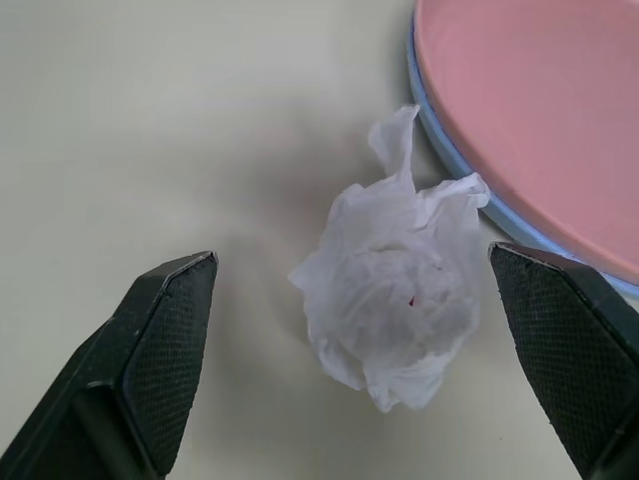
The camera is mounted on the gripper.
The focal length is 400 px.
Taking depth into account, what's the distance between the crumpled white tissue @ x=390, y=299 and the light blue plate @ x=439, y=130? Measure in millimetres. 75
camera to the light blue plate @ x=439, y=130 distance pls
Measure in millimetres. 141
Which object, the spot at x=256, y=199 or the spot at x=397, y=367, has more distance to the camera? spot at x=256, y=199
Estimate how far the spot at x=138, y=442 lies from the spot at x=281, y=180 in the physical scene. Measure in millimetres. 104
how far away is the crumpled white tissue @ x=390, y=299 from the camera in this shot
Measure in millimetres. 96
The spot at x=406, y=108 vs the spot at x=622, y=309: how much deeper into the scene is the first? Measure in millimetres. 48
Find which of the spot at x=281, y=180 and the spot at x=138, y=442 lies farther from the camera. spot at x=281, y=180
